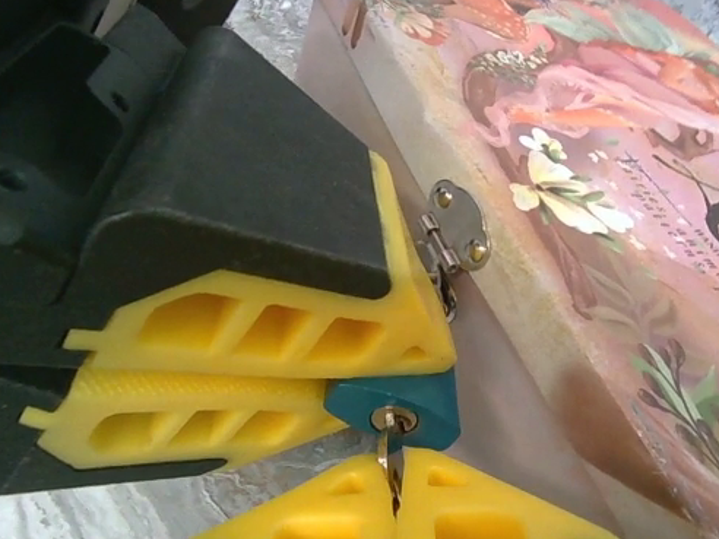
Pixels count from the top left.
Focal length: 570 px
Prompt: Find the distance between pixel 189,320 and the camera. Use centimeters.
Response: 7.0 cm.

Prompt: Can you tell how far pixel 294,197 is from the camera? Use centimeters.
Response: 6.9 cm.

Prompt: The key located at 387,463 is less than 6 cm from camera, true? Yes or no?
Response: No.

Prompt: Estimate how far from the lens pixel 629,414 is. Use centimeters.
Response: 9.6 cm.

Prompt: Pixel 510,57 or pixel 331,181: which one is farther away from the camera?
Response: Pixel 510,57.

Prompt: Between pixel 189,320 and pixel 629,414, what's the distance? Use centimeters.
Response: 7.4 cm.

